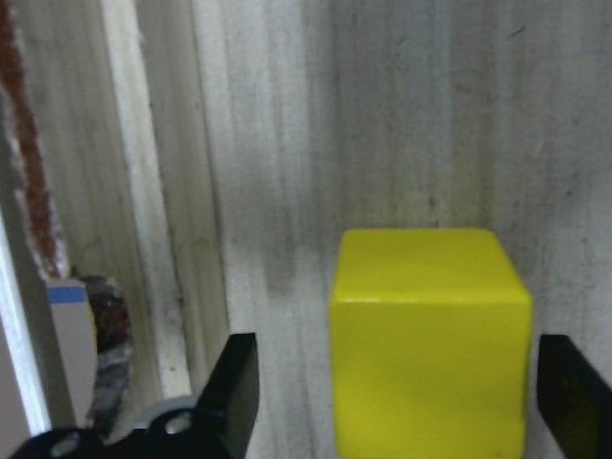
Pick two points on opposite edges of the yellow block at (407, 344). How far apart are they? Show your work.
Real size ≈ 4.8 cm
Endpoints: (331, 344), (529, 344)
Size in pixels = 529 - 331 = 198 px
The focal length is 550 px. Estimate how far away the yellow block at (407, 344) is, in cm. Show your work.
Depth = focal length · real size / size in pixels = 550 · 4.8 / 198 = 13.3 cm
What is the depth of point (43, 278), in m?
0.15
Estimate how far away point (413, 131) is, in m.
0.17
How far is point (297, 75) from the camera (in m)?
0.17
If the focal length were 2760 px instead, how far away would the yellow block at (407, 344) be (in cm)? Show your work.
Depth = focal length · real size / size in pixels = 2760 · 4.8 / 198 = 66.9 cm
